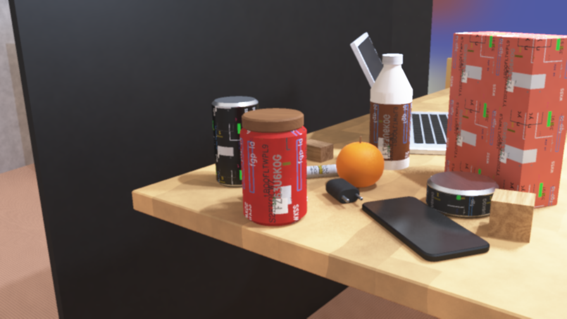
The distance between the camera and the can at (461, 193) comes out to 0.620 meters.
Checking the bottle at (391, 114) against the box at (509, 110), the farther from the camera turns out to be the bottle.
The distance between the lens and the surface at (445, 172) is 0.690 meters.
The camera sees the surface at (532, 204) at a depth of 0.555 meters.
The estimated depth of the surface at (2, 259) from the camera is 2.080 meters.
